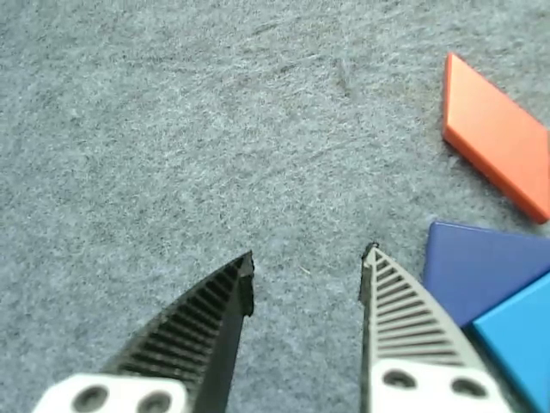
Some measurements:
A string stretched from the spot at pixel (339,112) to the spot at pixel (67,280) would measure 14 centimeters.
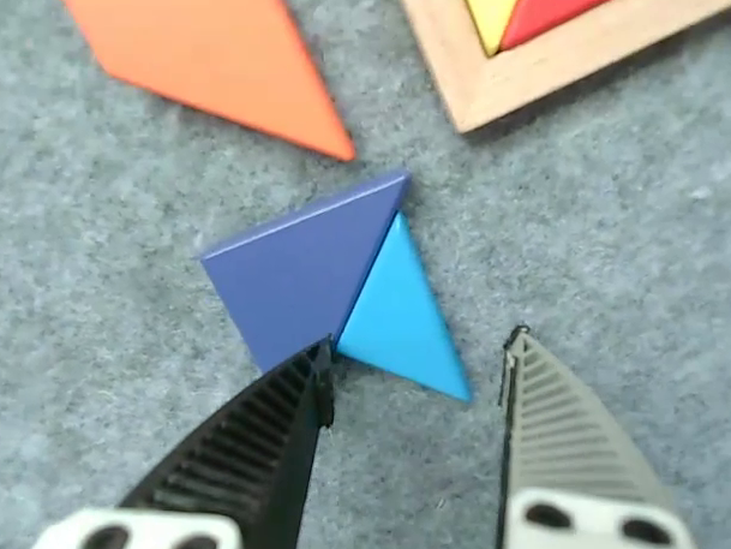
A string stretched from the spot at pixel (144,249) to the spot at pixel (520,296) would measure 9 centimeters.
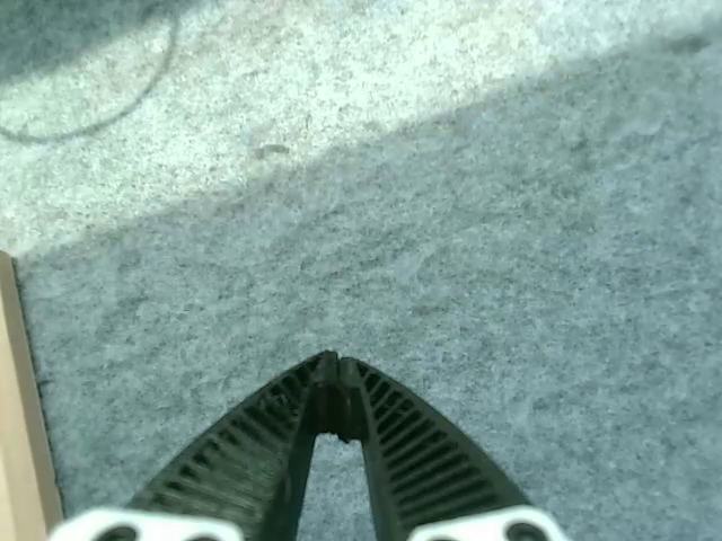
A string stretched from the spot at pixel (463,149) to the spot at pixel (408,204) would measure 3 centimeters.
